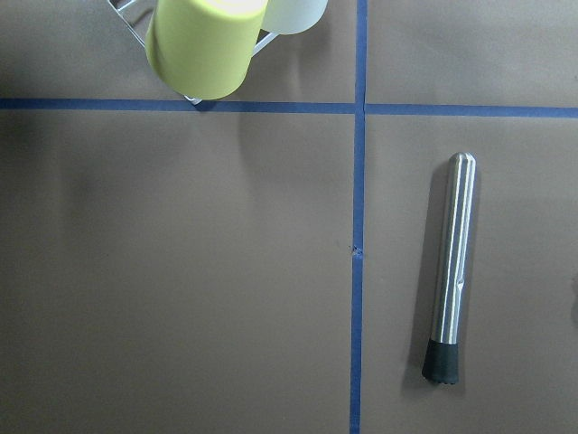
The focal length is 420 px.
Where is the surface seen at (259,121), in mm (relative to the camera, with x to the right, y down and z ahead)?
(-28, -90, 388)

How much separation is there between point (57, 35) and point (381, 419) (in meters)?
0.466

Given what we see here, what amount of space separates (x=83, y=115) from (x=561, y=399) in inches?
20.58

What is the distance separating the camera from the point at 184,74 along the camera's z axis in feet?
0.905

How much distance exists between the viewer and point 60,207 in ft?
1.265

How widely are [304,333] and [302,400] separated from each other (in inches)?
2.49

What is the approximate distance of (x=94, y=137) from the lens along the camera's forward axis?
0.385 metres

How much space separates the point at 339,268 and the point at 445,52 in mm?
223

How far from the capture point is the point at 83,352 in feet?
1.275

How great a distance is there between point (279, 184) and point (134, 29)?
193 mm

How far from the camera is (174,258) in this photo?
389 millimetres

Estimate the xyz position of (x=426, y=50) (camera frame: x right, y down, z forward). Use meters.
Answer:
(0.127, -0.157, 0.390)

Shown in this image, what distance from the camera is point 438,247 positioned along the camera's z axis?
1.293 ft

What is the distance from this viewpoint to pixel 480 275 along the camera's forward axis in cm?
39.6

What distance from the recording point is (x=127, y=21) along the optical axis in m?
0.381

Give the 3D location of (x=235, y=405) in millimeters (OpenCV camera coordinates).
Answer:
(-51, 174, 393)

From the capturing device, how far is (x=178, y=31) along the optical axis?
0.810 ft

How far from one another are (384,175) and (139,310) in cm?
25.9
